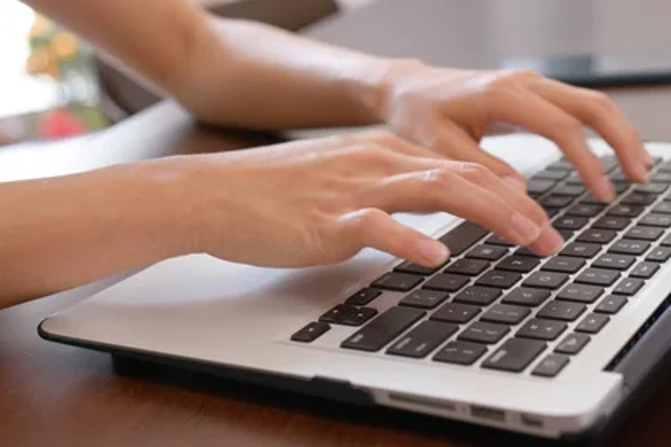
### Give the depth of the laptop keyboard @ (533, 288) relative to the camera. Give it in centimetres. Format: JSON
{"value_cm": 79}

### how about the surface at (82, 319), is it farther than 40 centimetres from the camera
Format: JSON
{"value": true}

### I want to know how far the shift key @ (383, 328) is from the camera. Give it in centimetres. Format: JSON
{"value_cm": 75}

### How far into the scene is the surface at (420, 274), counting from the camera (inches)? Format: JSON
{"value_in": 32}

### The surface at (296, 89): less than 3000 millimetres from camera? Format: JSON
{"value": true}

